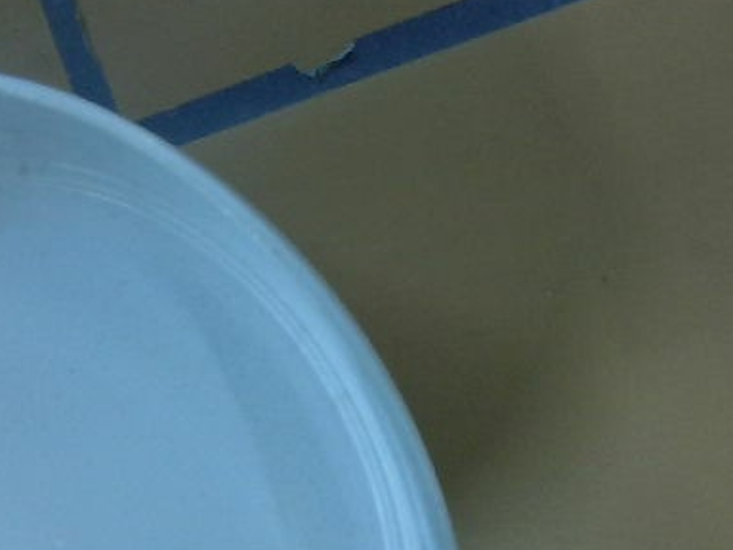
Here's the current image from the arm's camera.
Compute the depth of point column 476, row 25 in camera coordinates. It's about 224 mm away.
Estimate the real-world distance between point column 489, row 535 and point column 176, row 333. 112 mm
How far is point column 222, row 401 to point column 667, row 247? I'd say 119 mm.
What depth does the camera see point column 319, row 380 at? I'd say 167 mm.
i need the depth for point column 298, row 304 Approximately 166 mm.
